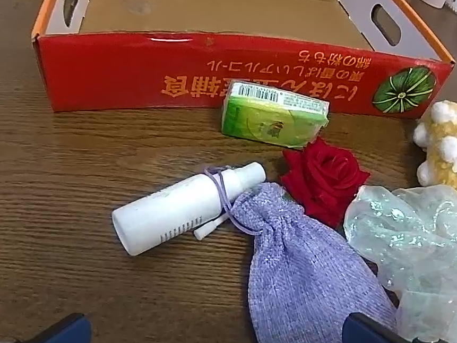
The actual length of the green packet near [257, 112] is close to seven centimetres.
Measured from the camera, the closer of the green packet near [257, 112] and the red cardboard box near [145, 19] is the green packet.
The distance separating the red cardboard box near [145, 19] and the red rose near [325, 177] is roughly twenty-six centimetres.
